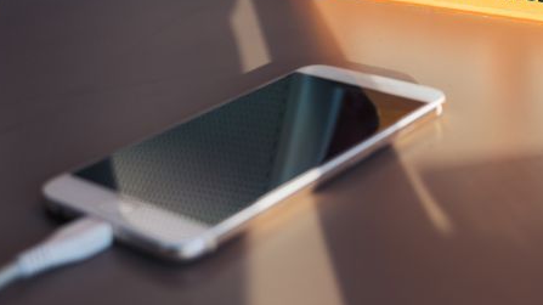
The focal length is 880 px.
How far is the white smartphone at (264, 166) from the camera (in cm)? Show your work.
Opposite edges: (112, 232), (436, 88)
True size across the view ~ 15.0 cm
Size in pixels = sqrt((436 - 112)**2 + (232 - 88)**2) = 355 px
Depth = focal length * true size / size in pixels = 880 * 15.0 / 355 = 37.2 cm
